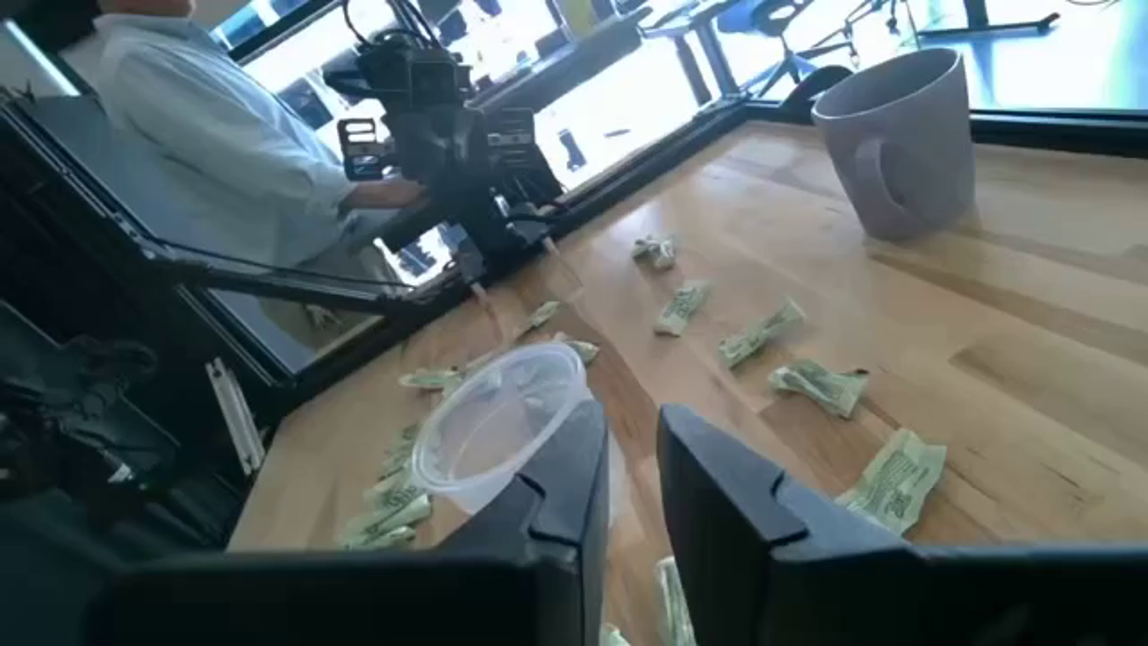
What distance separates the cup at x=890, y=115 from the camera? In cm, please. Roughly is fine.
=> 34 cm
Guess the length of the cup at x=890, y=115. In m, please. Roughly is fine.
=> 0.12 m
